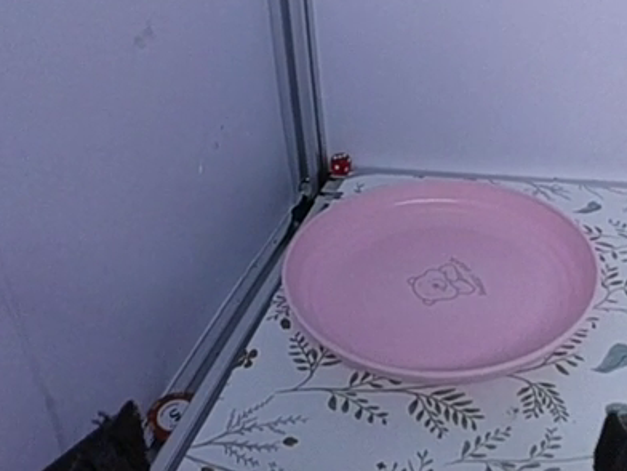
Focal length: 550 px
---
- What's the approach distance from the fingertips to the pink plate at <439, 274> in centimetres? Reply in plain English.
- That'd be 22.9 centimeters.
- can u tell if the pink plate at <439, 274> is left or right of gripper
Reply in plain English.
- right
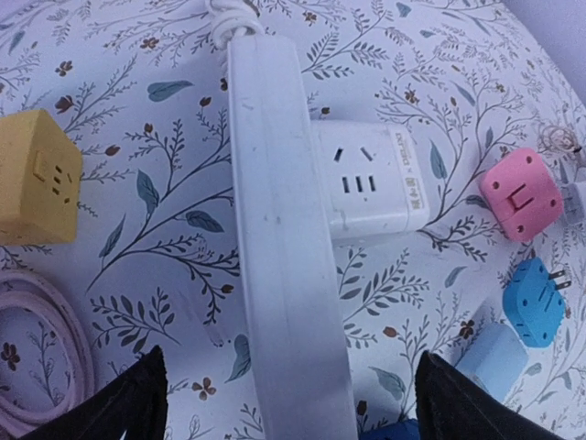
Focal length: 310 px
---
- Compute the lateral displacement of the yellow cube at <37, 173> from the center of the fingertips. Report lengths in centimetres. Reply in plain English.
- Should be 12.1 centimeters to the left.
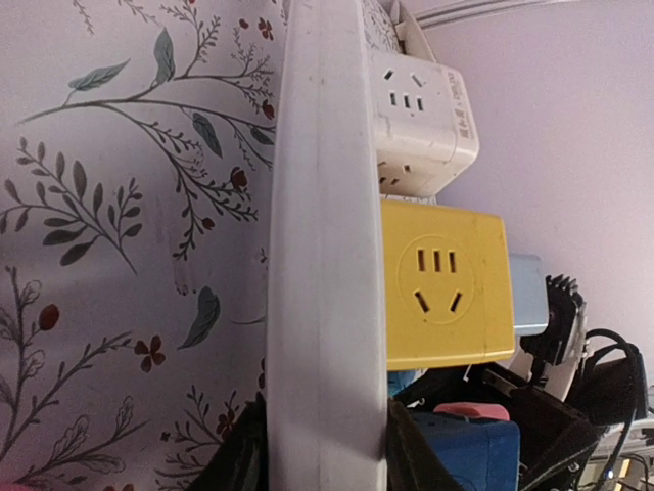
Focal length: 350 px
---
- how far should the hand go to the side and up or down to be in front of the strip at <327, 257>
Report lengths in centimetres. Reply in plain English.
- Needs 0.0 centimeters to the right and 4.7 centimeters up to point at the strip at <327, 257>.
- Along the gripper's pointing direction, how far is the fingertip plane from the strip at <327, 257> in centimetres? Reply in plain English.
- Roughly 1.3 centimeters ahead of the tips.
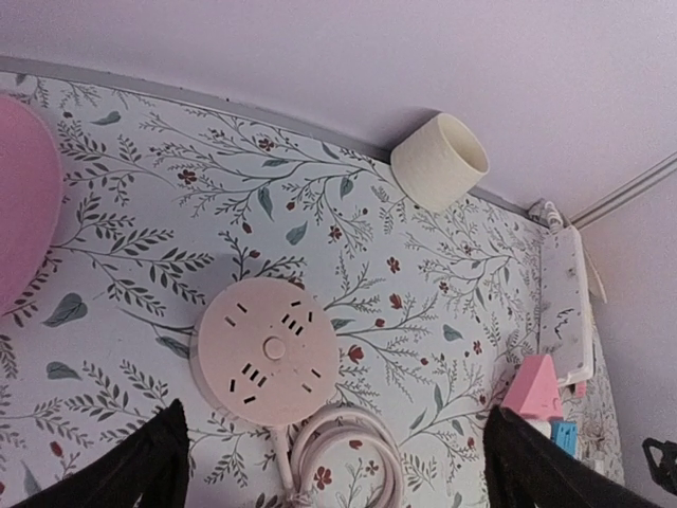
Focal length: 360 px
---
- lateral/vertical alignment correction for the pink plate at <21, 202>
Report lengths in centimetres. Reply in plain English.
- Move 21.7 centimeters to the left and 3.8 centimeters up.
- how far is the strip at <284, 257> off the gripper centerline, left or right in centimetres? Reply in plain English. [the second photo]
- Roughly 0.2 centimeters to the left for the strip at <284, 257>.
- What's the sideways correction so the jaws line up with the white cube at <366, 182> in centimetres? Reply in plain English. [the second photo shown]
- My estimate is 3.3 centimeters to the right.
